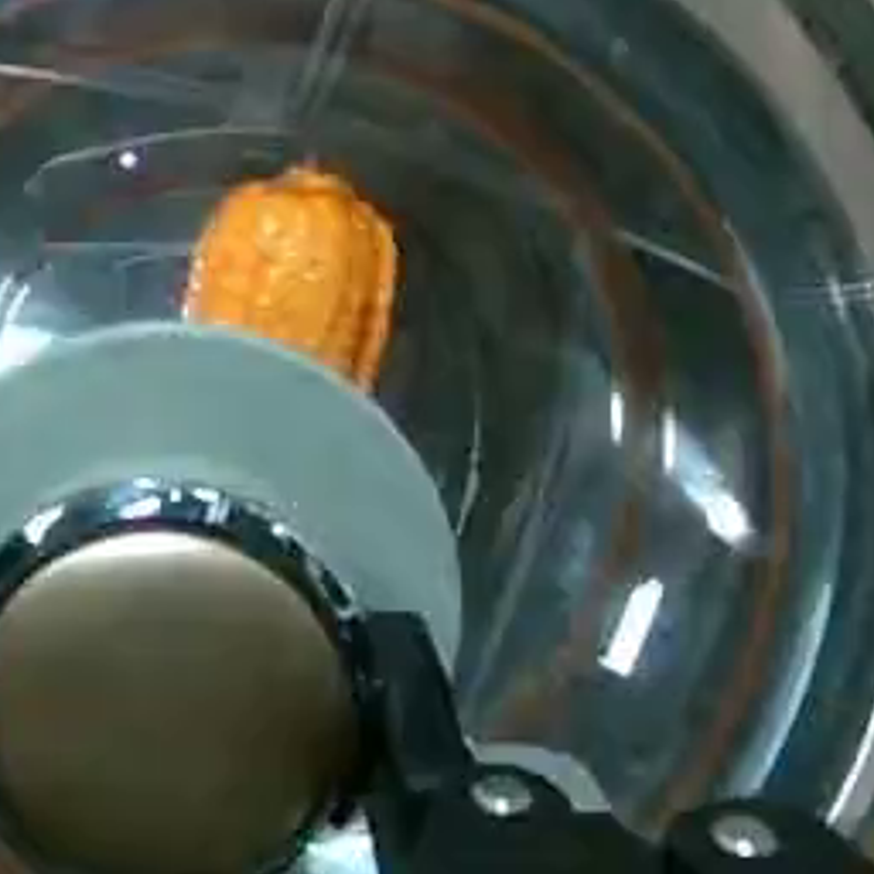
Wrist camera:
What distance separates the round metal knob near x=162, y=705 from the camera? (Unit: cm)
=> 12.7
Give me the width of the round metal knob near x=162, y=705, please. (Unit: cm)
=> 3.5
